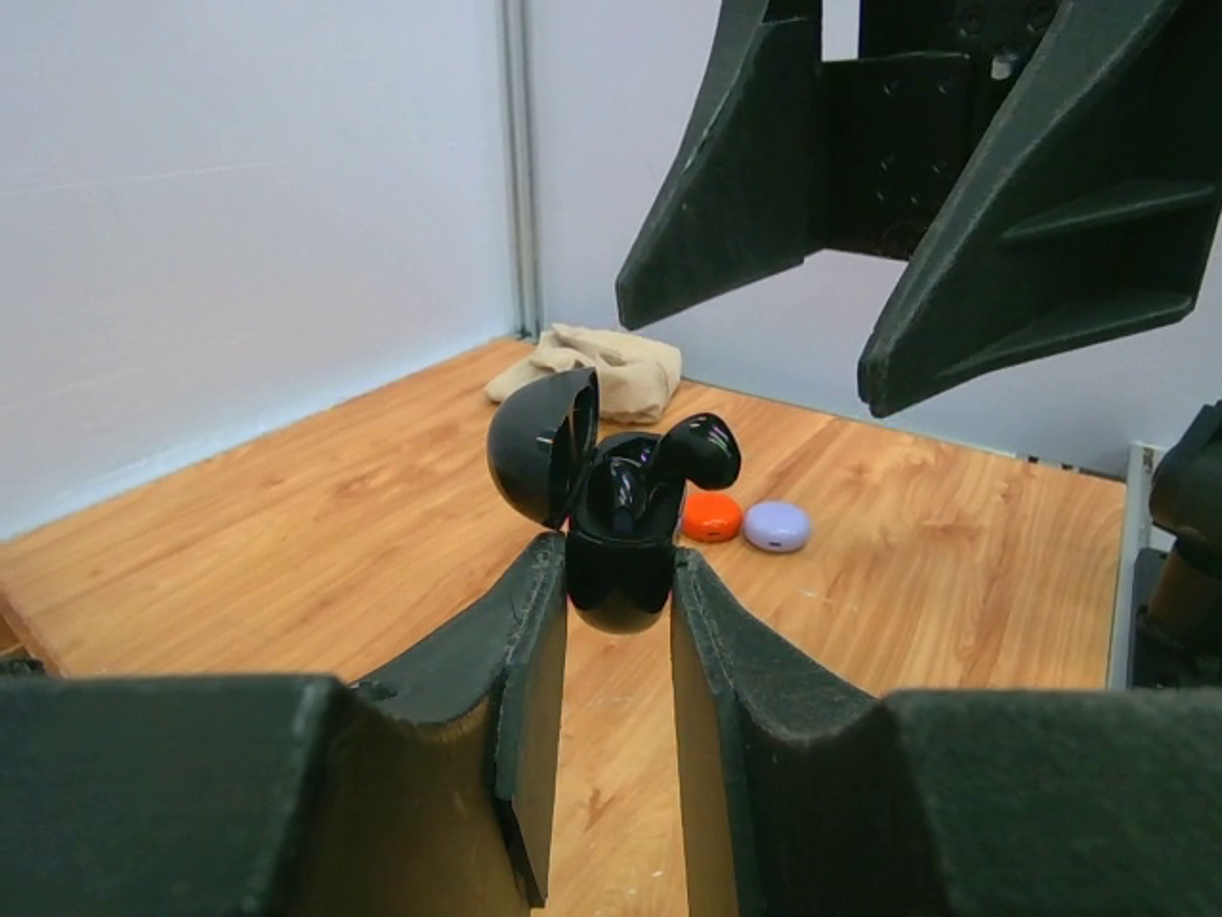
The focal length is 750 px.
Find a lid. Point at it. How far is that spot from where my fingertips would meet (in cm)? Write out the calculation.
Where the fingertips would meet: at (619, 558), depth: about 14.9 cm
Lid: at (545, 428), depth: about 13.5 cm
Ahead = object depth - fingertip depth = 13.5 - 14.9 = -1.4 cm
Right of the fingertips: about -1.3 cm
Down from the fingertips: about -2.5 cm
Straight-line distance = sqrt(ahead^2 + right^2 + down^2) = sqrt((-1.4)^2 + (-1.3)^2 + (-2.5)^2) = 3.1 cm
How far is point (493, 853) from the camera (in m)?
0.07
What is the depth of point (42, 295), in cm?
56.1
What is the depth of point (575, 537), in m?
0.13
